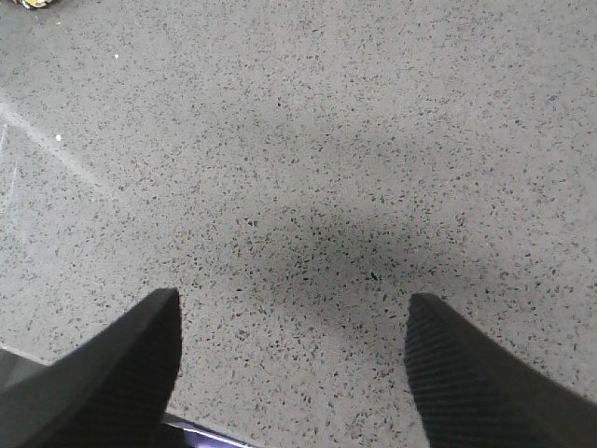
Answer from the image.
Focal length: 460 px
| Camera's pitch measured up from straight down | 24° |
